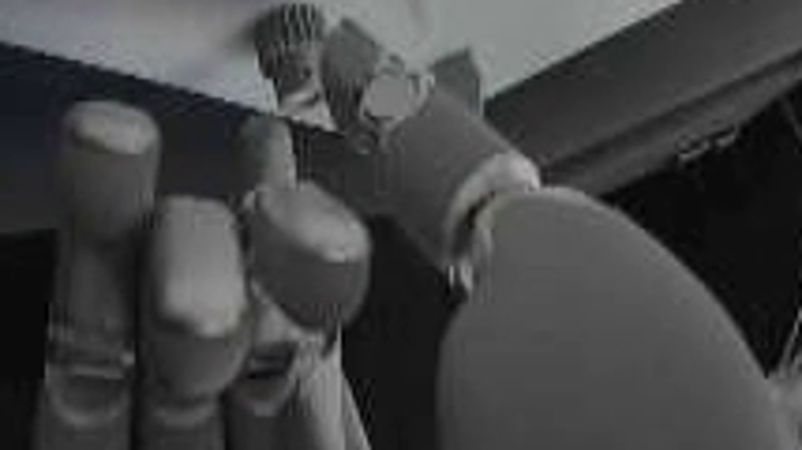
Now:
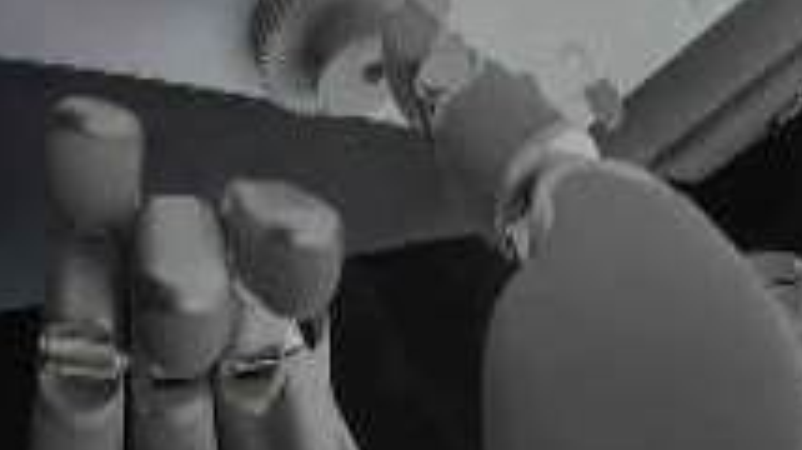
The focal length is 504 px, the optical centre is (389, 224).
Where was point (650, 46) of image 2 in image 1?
[542, 22]
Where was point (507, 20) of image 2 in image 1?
out of view
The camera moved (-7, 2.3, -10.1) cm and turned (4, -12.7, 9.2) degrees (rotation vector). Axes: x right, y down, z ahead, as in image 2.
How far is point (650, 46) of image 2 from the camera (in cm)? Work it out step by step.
Match in image 1: (542, 22)
Lens distortion: too large to triangulate
Depth by eye ≈ 29.5 cm
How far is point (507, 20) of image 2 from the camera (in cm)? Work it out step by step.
Match in image 1: out of view, so can't triangulate
Depth by eye ≈ 19.7 cm
